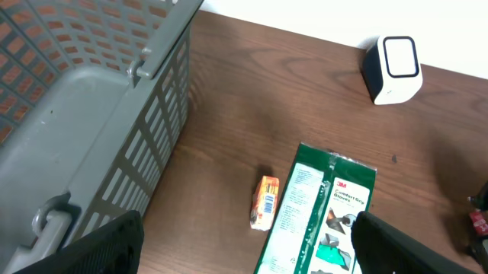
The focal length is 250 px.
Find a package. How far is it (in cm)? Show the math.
Pixel: (264, 197)
Edges: (260, 229), (268, 176)
Size in the image = √((268 - 260)² + (229 - 176)²) = 54 px
Real size ≈ 7.7 cm
Depth = focal length × real size / size in the image = 250 × 7.7 / 54 = 35.6 cm
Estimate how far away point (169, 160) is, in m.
0.424
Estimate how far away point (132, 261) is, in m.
0.091
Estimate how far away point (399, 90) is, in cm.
48.1
